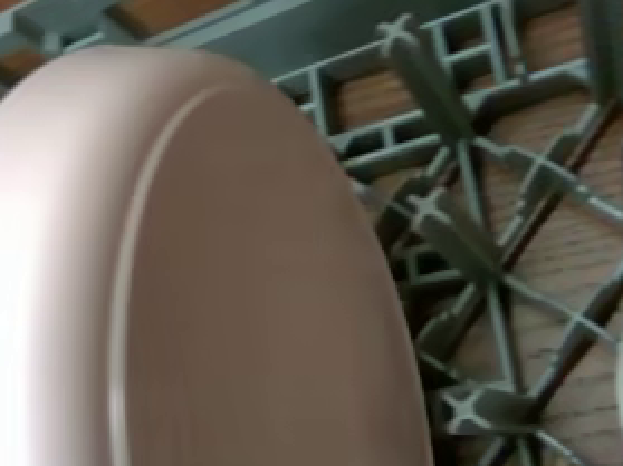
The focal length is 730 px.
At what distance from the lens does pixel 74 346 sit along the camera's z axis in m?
0.10

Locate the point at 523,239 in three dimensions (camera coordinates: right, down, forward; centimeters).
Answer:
(7.6, 0.3, 26.5)

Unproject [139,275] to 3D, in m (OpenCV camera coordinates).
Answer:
(-0.026, 0.006, 0.108)

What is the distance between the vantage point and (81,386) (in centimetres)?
9.6

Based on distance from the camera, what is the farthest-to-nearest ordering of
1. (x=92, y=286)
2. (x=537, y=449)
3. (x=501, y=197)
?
1. (x=501, y=197)
2. (x=537, y=449)
3. (x=92, y=286)

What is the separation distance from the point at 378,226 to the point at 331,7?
8.2 centimetres

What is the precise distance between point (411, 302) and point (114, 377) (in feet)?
0.60

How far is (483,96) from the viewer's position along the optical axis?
26.9 cm

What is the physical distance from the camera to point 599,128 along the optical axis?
26.4 centimetres

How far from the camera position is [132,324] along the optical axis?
10.4cm

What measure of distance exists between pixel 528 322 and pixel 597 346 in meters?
0.02

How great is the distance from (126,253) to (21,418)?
0.091ft

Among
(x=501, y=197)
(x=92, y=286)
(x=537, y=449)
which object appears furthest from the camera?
(x=501, y=197)

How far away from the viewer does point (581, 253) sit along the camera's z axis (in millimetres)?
256

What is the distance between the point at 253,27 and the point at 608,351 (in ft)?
0.56

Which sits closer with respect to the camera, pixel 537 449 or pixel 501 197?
pixel 537 449

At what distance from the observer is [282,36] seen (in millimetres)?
281

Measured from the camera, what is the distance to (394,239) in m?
0.27

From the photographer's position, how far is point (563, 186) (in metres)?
0.25

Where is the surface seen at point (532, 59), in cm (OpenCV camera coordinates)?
(8.2, -6.5, 27.9)

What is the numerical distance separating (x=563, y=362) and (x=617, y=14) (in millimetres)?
111

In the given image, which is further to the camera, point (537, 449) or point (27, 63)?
point (27, 63)
